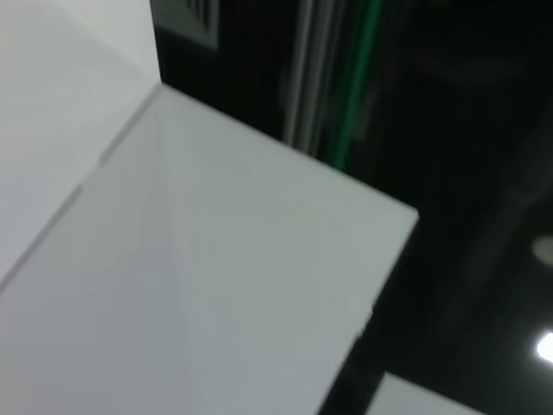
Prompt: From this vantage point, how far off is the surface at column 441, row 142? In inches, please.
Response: 126 inches

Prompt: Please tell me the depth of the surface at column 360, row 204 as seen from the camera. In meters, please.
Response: 1.10 meters

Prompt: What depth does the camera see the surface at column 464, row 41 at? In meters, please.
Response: 2.80 meters

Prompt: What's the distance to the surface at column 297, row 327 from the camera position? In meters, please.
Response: 1.00 meters

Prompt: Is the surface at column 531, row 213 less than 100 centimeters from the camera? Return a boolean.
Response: false

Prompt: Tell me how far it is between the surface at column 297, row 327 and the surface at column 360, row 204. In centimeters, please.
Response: 19 centimeters

